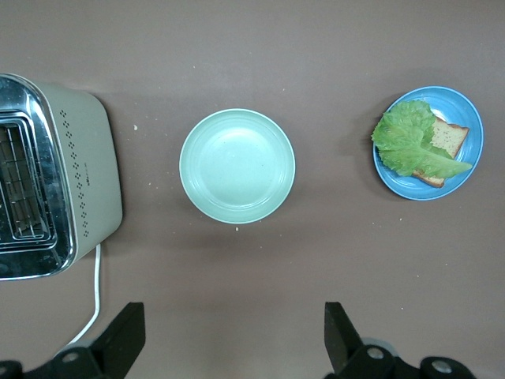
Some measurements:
Gust hitting the toaster on its outward-facing side: would it move left or right in the photo?
Right.

Camera's-eye view: which sideways move, right or left, would risk hitting the toaster?
Left.

